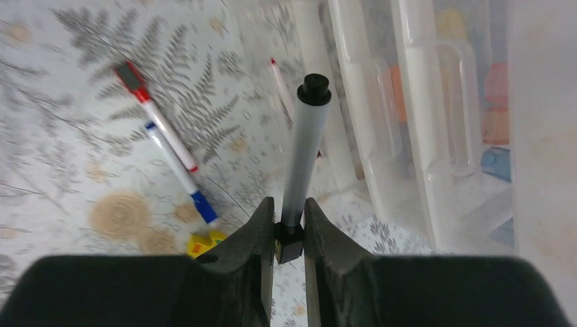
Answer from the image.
Is the point at (105, 227) less than 45 centimetres away from where the picture was taken?
Yes
Is it the case that the point at (190, 43) lies farther from the camera than the point at (492, 157)?
Yes
How far does the camera sit from the point at (31, 122)? Don't use digits.
Twenty-two centimetres
